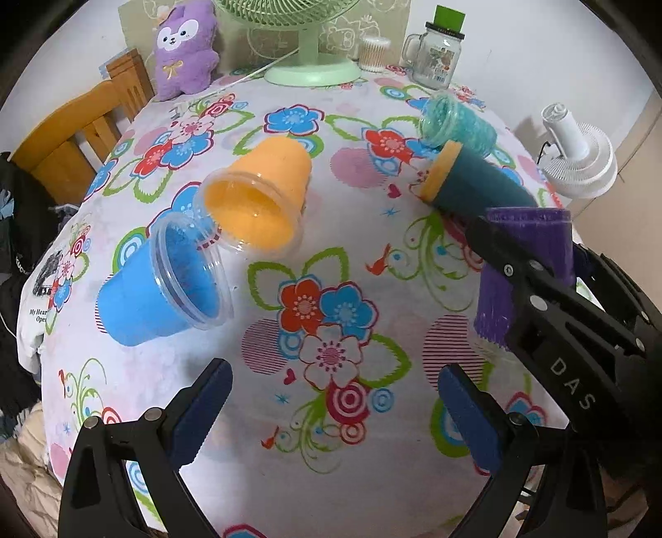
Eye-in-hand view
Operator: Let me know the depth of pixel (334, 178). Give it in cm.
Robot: 22.4
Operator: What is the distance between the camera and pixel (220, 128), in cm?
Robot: 25.9
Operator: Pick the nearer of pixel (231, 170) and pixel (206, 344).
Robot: pixel (231, 170)
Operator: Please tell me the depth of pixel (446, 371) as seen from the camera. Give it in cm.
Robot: 10.2
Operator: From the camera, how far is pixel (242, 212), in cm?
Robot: 17.7
